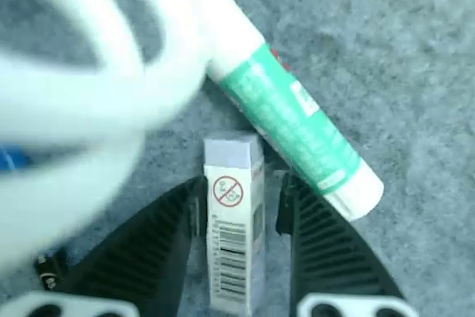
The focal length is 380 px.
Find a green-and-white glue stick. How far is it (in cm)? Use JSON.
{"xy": [265, 91], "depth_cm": 10.7}
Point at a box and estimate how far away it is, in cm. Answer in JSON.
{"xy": [234, 168], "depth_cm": 11.6}
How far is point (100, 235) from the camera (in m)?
0.139
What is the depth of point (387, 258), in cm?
13.9
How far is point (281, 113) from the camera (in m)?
0.109
